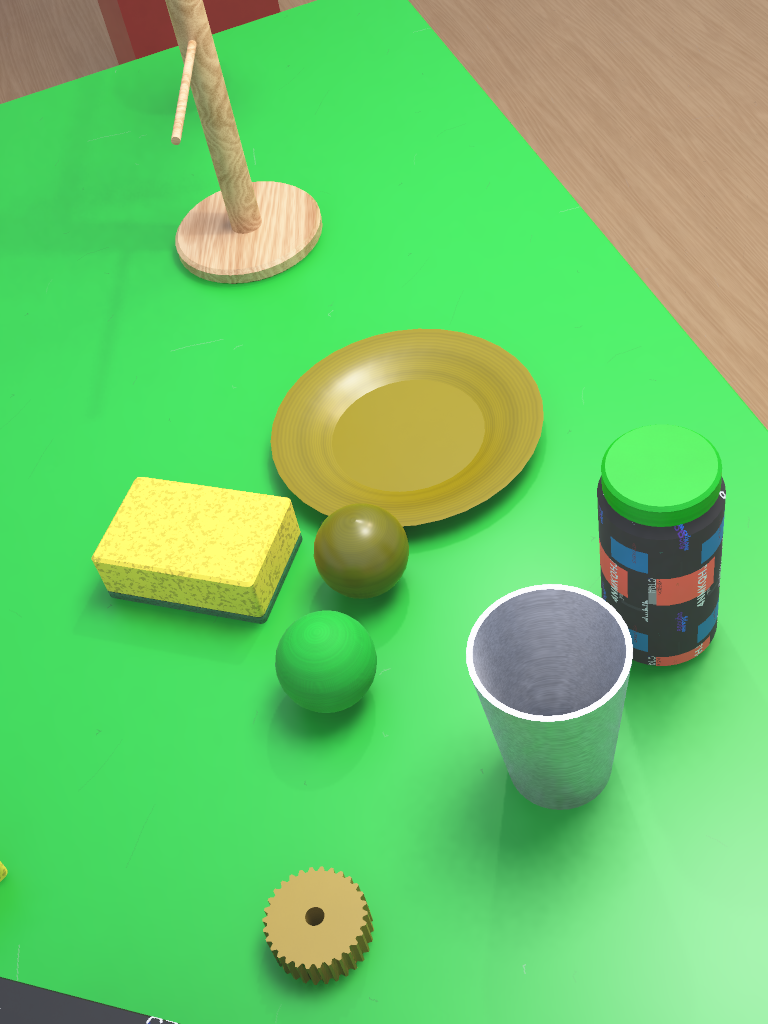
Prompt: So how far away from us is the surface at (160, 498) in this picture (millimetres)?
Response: 823 mm

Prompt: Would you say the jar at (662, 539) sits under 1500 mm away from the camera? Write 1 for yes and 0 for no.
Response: 1

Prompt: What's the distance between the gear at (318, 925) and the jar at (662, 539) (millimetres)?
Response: 253 mm

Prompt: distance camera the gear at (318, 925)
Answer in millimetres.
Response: 645 mm

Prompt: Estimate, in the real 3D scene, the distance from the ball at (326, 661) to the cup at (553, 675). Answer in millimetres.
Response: 121 mm

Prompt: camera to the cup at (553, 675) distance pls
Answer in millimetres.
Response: 693 mm

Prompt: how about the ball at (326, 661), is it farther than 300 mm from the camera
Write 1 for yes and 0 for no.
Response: 1

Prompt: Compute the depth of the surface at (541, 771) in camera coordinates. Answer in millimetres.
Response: 650 mm

